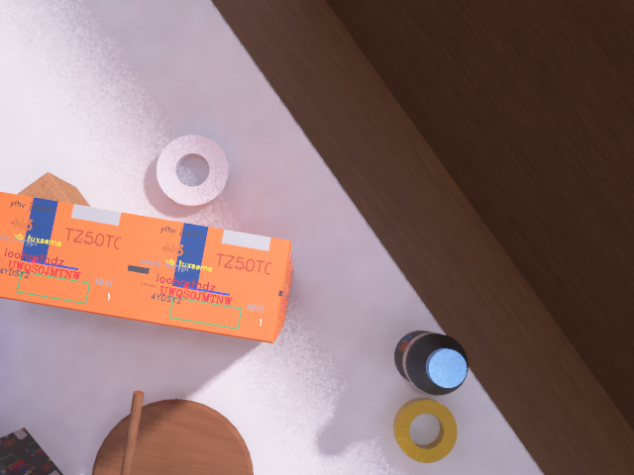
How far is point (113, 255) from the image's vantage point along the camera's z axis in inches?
14.32

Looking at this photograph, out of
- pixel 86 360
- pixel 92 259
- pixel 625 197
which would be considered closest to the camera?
pixel 92 259

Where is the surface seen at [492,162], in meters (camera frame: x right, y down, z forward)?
(0.317, -0.135, 1.231)

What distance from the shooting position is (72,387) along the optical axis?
0.639m

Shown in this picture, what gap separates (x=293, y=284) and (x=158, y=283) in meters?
0.299

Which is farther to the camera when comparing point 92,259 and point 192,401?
point 192,401

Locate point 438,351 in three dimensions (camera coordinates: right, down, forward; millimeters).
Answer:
(95, 90, 536)

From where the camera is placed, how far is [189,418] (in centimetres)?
62.6

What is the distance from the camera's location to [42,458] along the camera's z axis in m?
0.618

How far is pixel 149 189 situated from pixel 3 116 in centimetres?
15.9

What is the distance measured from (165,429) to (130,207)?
8.36 inches

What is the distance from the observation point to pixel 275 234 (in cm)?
65.9

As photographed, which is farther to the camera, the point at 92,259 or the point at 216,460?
the point at 216,460

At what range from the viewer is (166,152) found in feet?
2.115

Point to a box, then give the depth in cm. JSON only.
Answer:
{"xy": [144, 268], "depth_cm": 36.4}

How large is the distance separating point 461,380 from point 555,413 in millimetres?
1026

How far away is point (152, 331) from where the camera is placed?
0.647 meters

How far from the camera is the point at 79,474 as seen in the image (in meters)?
0.632
